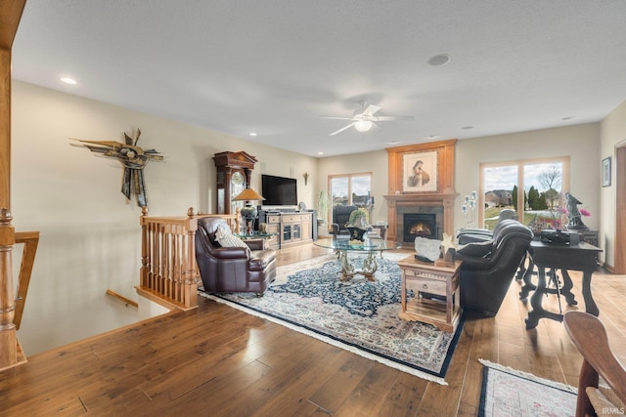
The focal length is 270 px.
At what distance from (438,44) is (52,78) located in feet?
14.4

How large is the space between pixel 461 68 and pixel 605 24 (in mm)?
1087

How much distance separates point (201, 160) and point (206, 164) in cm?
15

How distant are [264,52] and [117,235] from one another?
3622 millimetres

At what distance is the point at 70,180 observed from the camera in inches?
148

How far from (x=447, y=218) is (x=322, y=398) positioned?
19.2 feet

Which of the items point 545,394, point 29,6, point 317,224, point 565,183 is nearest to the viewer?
point 545,394

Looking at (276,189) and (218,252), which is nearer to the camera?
(218,252)

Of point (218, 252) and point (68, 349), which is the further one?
point (218, 252)

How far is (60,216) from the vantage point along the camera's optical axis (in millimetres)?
3662

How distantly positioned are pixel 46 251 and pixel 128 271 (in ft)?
3.53

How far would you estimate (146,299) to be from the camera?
3430 mm

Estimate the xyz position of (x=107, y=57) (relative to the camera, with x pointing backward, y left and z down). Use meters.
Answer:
(-2.78, 2.12, -1.56)

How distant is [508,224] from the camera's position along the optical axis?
336cm

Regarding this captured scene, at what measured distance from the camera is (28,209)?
11.2ft

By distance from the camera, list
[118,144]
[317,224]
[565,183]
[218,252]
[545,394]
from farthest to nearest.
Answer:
[317,224]
[565,183]
[118,144]
[218,252]
[545,394]

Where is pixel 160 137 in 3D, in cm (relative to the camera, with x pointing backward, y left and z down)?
(-476, 269, -126)

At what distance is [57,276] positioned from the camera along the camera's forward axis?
364cm

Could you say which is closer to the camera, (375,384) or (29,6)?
(375,384)

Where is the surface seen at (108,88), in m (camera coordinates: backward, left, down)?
(-3.53, 2.68, -1.57)

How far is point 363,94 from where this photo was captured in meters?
3.66

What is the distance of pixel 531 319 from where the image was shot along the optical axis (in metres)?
2.44

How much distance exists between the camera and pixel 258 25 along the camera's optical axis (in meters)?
2.30
